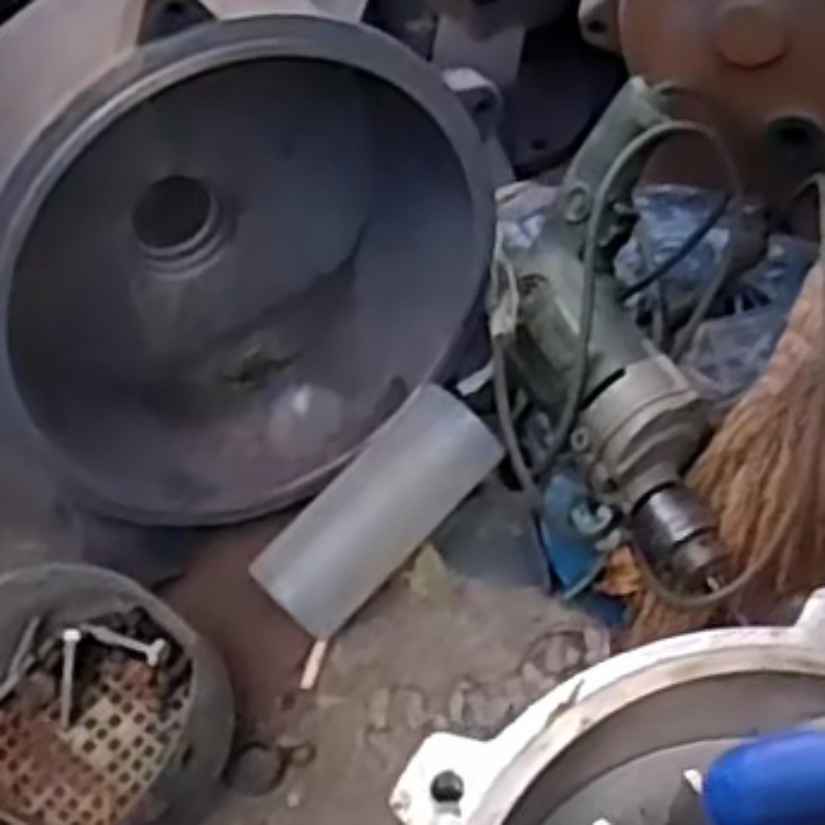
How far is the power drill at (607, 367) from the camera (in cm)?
84.0
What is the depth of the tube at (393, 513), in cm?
84.1
